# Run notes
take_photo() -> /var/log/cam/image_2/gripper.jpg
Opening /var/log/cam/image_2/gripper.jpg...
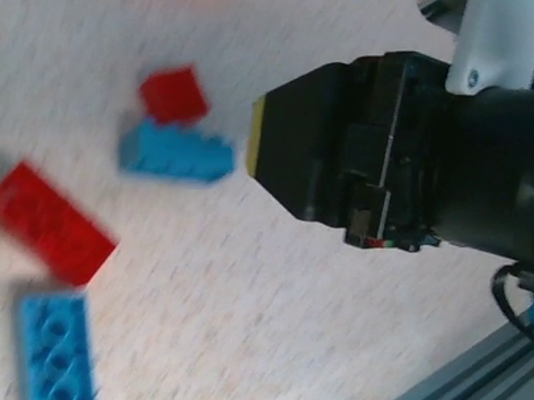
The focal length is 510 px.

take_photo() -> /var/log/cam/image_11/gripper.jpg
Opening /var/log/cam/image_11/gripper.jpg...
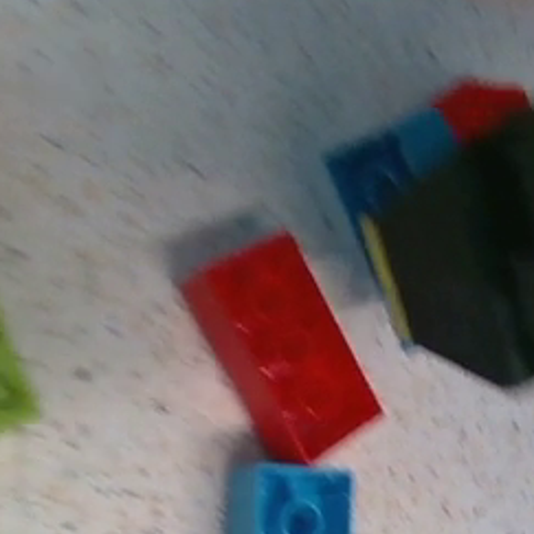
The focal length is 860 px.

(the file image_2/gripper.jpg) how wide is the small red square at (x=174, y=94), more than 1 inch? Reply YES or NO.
YES
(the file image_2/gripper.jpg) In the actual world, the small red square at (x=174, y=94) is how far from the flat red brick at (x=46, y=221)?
4.4 inches
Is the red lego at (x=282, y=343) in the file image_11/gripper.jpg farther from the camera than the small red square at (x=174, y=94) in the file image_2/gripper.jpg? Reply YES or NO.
NO
